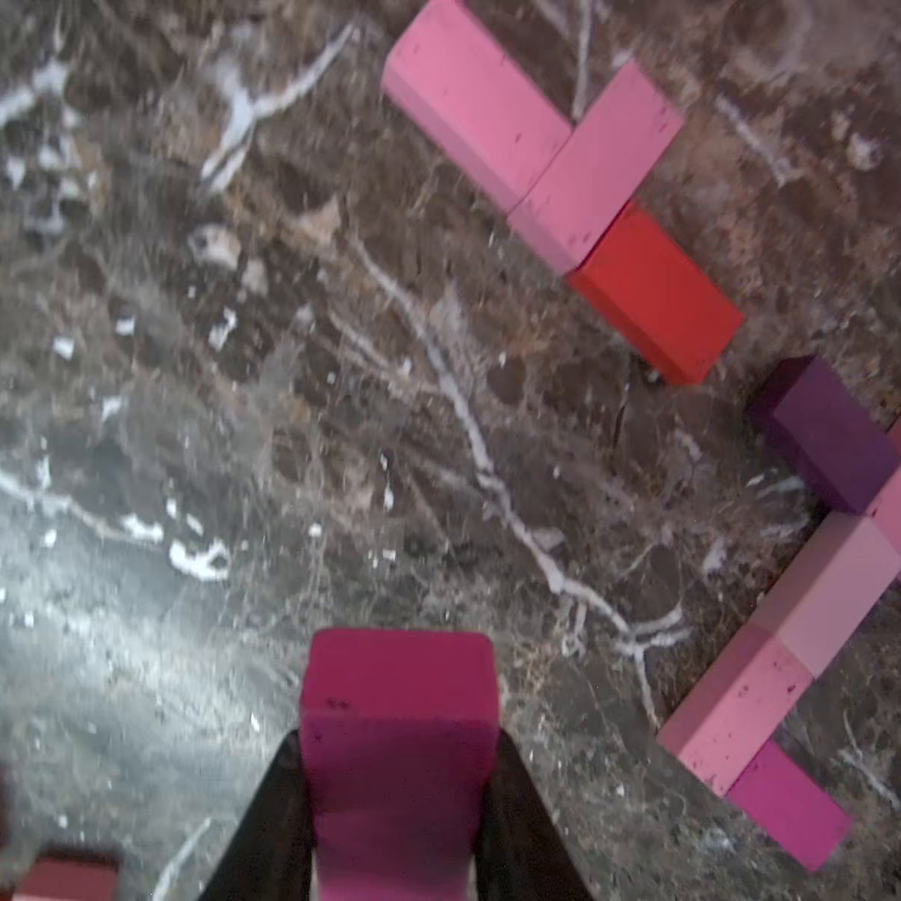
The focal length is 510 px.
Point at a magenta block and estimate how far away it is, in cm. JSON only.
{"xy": [778, 796], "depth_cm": 21.4}
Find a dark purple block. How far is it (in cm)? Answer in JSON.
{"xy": [818, 426], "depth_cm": 20.0}
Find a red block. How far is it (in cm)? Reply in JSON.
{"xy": [637, 279], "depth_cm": 18.3}
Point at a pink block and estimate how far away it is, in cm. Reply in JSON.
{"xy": [452, 79], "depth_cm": 16.6}
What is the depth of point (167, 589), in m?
0.178
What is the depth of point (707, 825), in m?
0.227
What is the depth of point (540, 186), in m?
0.174
